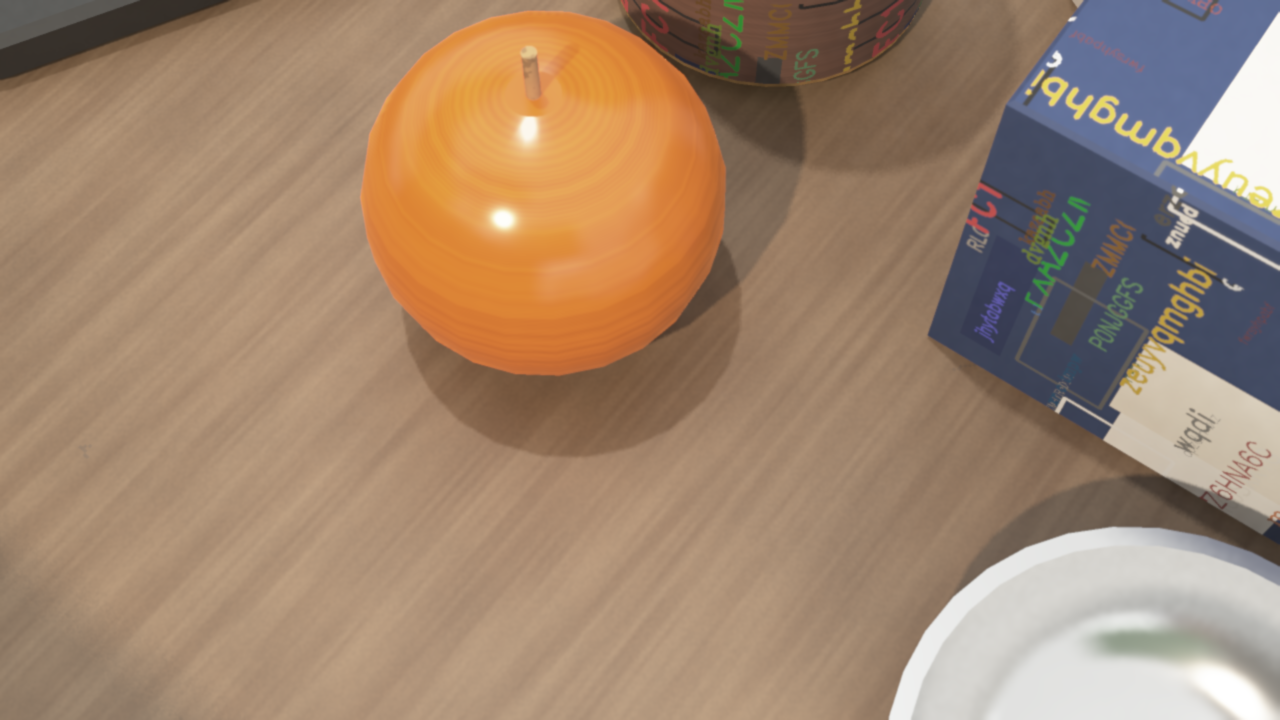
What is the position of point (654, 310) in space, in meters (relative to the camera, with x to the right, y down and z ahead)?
(0.002, -0.008, 0.249)

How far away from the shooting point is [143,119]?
30.6 cm

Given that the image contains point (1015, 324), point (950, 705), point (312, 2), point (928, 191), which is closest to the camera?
point (950, 705)

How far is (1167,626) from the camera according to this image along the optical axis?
247 mm

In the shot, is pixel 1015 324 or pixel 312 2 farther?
pixel 312 2

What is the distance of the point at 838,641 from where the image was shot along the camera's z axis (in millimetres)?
257

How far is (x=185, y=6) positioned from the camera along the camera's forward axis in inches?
12.37

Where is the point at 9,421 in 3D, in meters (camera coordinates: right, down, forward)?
(-0.114, 0.011, 0.276)

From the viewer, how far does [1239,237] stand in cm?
21.0

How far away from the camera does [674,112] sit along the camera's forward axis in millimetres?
245

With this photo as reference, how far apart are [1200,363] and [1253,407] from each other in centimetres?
1.1

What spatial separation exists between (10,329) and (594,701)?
0.130 metres

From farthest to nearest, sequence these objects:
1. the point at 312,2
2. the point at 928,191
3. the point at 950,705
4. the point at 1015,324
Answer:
the point at 312,2, the point at 928,191, the point at 1015,324, the point at 950,705

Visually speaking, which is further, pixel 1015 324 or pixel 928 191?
pixel 928 191

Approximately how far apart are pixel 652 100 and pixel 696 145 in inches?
0.42

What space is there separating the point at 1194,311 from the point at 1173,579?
44mm

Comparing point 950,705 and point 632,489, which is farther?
point 632,489

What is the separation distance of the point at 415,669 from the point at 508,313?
63 mm

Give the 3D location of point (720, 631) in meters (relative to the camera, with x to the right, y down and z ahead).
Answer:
(0.014, 0.046, 0.258)

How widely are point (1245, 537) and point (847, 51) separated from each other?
0.116m

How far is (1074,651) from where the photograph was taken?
24.9 centimetres

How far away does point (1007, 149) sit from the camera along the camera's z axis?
226 mm

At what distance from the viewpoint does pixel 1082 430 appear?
274 mm
